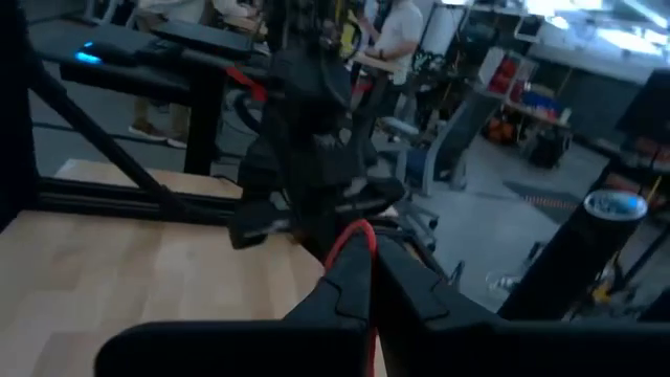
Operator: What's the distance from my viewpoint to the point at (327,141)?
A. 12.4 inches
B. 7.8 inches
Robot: A. 12.4 inches
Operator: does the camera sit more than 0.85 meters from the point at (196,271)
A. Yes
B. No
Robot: B. No
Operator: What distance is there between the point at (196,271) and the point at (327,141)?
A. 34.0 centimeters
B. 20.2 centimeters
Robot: A. 34.0 centimeters
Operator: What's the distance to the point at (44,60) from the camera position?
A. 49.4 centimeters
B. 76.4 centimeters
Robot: B. 76.4 centimeters
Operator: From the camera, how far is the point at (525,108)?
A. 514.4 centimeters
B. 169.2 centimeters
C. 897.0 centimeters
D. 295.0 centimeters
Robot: A. 514.4 centimeters
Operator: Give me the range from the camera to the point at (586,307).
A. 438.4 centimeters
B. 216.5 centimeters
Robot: B. 216.5 centimeters
